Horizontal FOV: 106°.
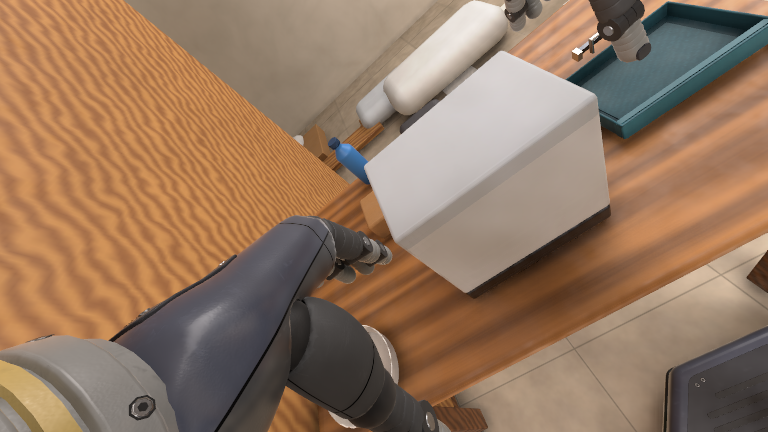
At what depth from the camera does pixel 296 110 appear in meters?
3.085

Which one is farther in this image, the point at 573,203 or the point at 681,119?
the point at 681,119

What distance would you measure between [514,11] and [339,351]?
305 millimetres

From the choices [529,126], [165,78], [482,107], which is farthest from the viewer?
[165,78]

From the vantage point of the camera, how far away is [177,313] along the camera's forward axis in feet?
0.232

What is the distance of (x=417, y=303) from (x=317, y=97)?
298.3 centimetres

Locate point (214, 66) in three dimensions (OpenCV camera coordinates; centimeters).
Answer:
(-153.7, -135.5, 262.7)

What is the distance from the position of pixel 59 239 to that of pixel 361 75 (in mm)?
2996

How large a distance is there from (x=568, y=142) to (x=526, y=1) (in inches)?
5.30

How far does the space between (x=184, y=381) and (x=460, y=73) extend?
2222 mm

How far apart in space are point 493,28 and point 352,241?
2127 millimetres

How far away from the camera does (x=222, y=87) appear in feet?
3.672

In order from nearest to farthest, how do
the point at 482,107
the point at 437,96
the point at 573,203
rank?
the point at 482,107 < the point at 573,203 < the point at 437,96

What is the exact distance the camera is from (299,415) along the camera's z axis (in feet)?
1.751

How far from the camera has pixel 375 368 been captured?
0.343ft

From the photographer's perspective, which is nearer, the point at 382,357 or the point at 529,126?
the point at 529,126

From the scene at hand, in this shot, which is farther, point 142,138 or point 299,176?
point 299,176

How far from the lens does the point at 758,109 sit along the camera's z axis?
38.1 centimetres

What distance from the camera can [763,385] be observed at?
21.88 inches

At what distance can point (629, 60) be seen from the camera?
0.192 metres

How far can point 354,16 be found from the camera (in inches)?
105.05

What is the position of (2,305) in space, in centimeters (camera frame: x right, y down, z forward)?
(-43.0, 10.1, 32.7)

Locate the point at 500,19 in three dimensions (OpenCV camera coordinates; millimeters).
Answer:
(716, -1208, 1782)
